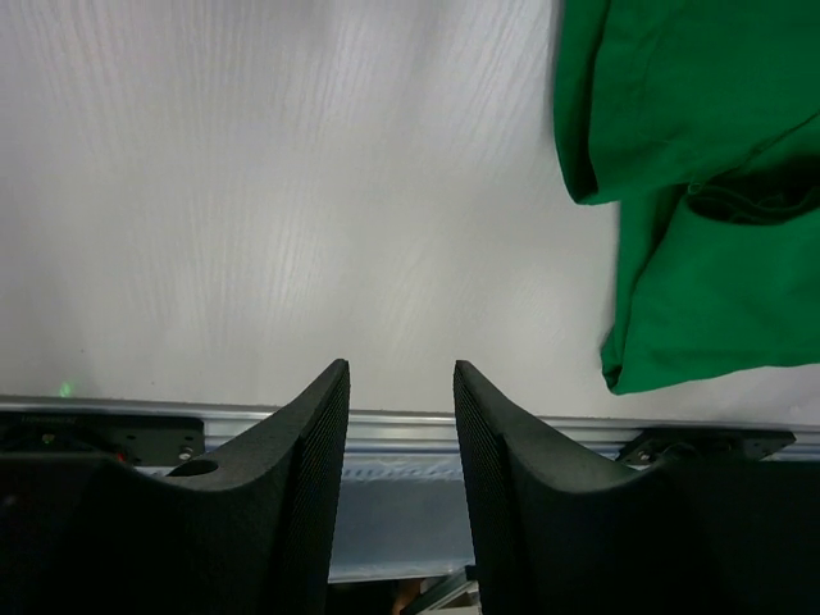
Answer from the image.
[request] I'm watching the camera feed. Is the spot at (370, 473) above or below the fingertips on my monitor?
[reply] Below.
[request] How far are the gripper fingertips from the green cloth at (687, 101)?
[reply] 6.1 in.
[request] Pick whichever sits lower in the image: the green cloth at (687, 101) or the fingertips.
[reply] The fingertips.
